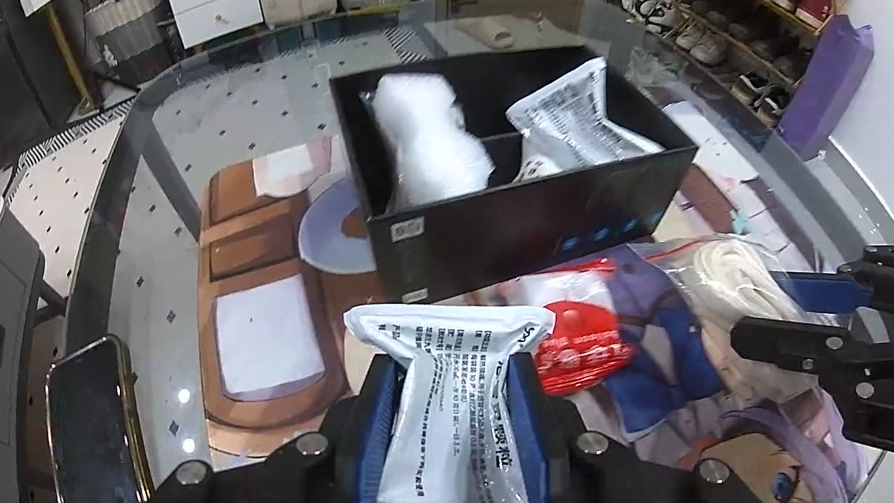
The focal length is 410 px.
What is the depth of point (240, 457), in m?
0.160
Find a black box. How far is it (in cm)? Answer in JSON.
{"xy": [442, 250], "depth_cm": 17.9}
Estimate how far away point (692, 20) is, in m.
1.286
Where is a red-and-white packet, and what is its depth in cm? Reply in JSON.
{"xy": [584, 347], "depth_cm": 17.4}
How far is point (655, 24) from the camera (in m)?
1.457
